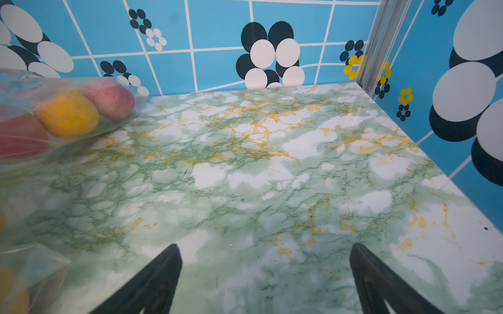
fingertip move to the yellow fruit at x=67, y=113	left: 265 mm, up: 26 mm, forward: 170 mm
